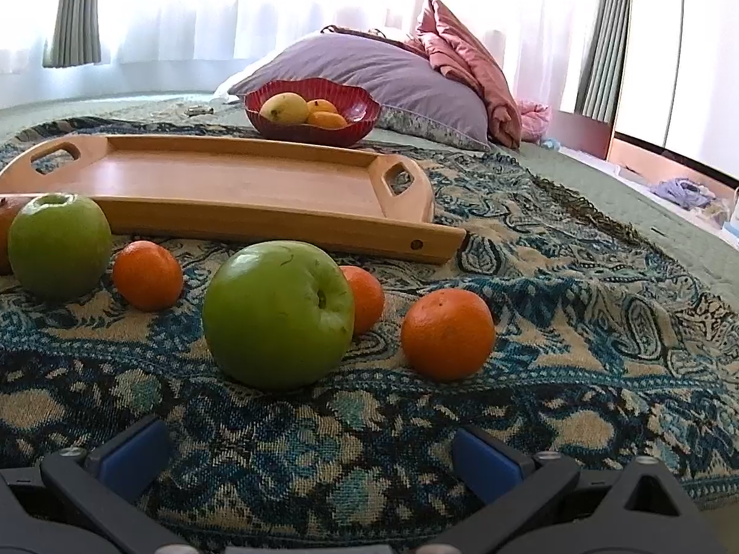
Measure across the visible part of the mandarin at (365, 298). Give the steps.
Physical size ≈ 2.8 cm
Endpoints: (359, 268), (372, 328)
Size in the image = √((372 − 359)² + (328 − 268)²) = 61 px
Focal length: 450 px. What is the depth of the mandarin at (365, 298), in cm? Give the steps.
Depth = focal length × physical size / size in the image = 450 × 2.8 / 61 = 20.7 cm
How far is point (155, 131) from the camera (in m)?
0.624
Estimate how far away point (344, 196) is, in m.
0.370
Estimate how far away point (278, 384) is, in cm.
15.9
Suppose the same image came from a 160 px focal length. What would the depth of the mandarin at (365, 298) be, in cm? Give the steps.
Depth = focal length × physical size / size in the image = 160 × 2.8 / 61 = 7.3 cm
